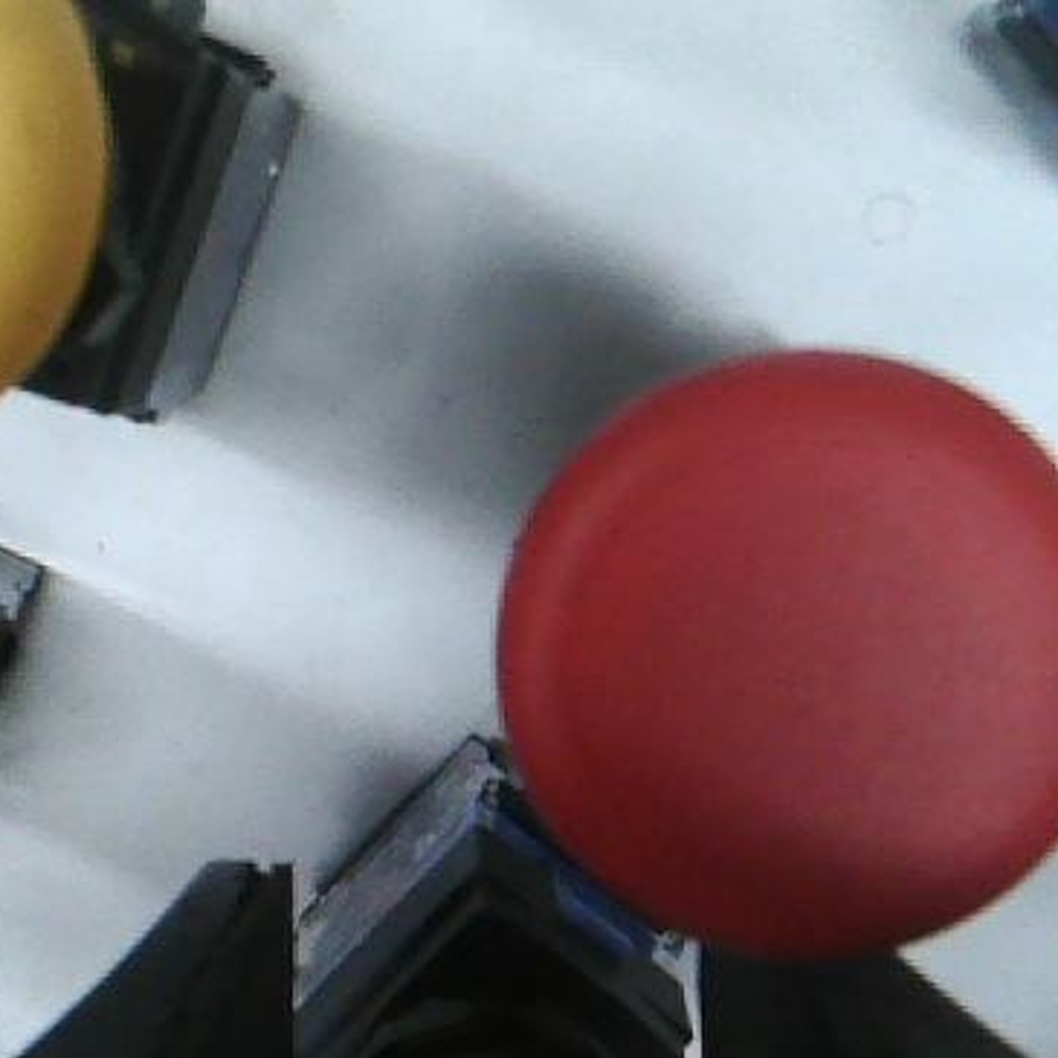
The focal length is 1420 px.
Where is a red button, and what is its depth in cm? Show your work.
Location: (810, 653)
Edges: (810, 355), (810, 955)
Apparent size = 955 - 355 = 600 px
Physical size ≈ 3.9 cm
Distance = focal length * physical size / apparent size = 1420 * 3.9 / 600 = 9.2 cm
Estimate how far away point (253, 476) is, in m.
0.163
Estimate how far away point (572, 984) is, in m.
0.132
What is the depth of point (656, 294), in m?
0.156
